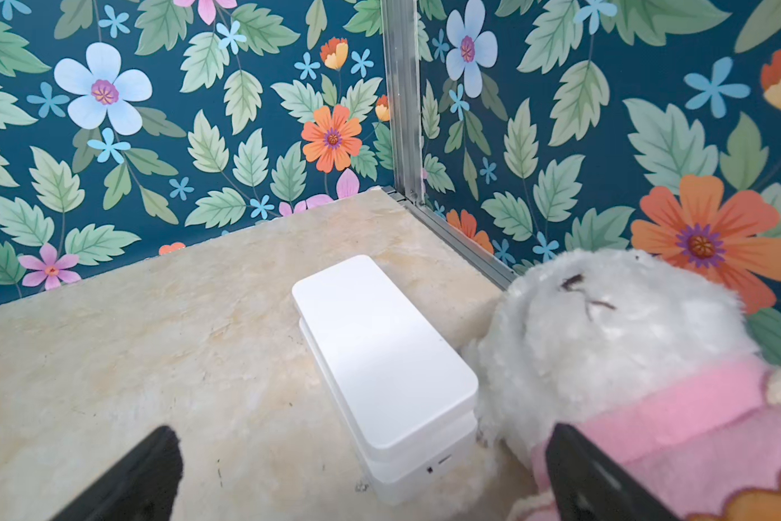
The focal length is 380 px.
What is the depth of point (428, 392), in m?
0.202
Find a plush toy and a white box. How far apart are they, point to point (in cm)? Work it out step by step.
Plush toy: pixel (614, 347), depth: about 15.0 cm
White box: pixel (379, 347), depth: about 23.2 cm
Offset across the image: about 9.1 cm
Depth offset = 23.2 - 15.0 = 8.2 cm
Distance = sqrt(offset across the image^2 + depth offset^2) = sqrt(9.1^2 + 8.2^2) = 12.2 cm
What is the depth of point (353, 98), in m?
0.509
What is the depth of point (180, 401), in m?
0.278
